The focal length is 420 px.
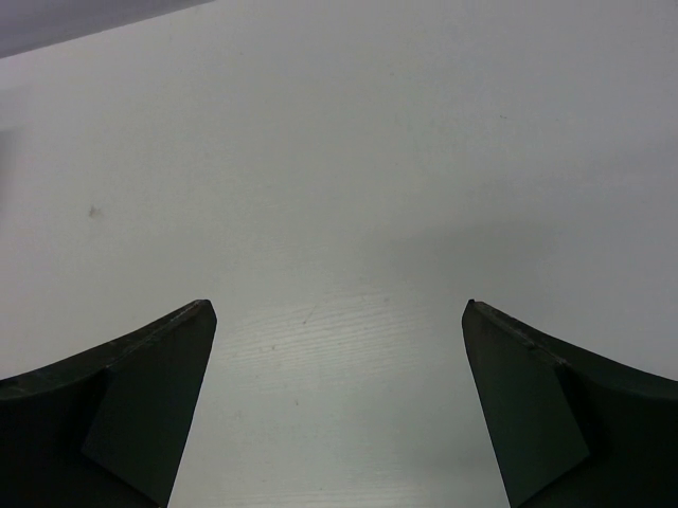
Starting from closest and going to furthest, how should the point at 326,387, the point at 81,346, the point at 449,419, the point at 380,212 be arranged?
the point at 449,419, the point at 326,387, the point at 380,212, the point at 81,346

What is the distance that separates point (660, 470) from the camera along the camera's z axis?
0.194ft

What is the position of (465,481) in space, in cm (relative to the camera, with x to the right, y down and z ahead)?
(9.8, 17.2, 31.1)

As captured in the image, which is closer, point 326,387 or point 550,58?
point 326,387

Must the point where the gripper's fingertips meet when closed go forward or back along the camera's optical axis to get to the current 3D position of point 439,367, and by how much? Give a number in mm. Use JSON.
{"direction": "forward", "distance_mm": 188}

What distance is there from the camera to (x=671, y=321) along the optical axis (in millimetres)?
312

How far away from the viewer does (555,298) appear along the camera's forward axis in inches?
13.13

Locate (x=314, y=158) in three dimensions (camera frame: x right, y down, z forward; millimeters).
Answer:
(-21, -94, 416)

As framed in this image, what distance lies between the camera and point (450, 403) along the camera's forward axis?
328 mm

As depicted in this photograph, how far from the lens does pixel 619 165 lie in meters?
0.353

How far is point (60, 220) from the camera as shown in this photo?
0.460 metres

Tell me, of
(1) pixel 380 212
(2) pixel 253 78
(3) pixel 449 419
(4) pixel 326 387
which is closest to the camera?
(3) pixel 449 419

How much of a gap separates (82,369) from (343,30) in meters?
0.459

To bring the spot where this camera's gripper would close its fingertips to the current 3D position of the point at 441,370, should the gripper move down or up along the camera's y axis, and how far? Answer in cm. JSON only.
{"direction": "down", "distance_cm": 7.5}

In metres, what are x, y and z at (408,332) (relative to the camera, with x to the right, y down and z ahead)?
(0.061, 0.067, 0.350)

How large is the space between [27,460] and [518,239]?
356 mm

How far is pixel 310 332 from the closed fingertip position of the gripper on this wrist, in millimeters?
225

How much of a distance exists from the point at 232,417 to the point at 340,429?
3.76 inches

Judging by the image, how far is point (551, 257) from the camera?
34.3 cm

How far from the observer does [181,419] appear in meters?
0.121

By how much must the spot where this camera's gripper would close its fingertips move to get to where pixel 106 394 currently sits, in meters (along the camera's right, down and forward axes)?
(-0.046, 0.008, -0.066)

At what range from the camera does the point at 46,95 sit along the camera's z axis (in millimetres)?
520

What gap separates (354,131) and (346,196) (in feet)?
0.228

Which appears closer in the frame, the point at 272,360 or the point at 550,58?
the point at 272,360

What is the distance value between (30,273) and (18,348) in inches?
3.15

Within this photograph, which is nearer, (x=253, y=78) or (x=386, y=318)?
(x=386, y=318)

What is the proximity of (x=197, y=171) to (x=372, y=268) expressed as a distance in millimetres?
215
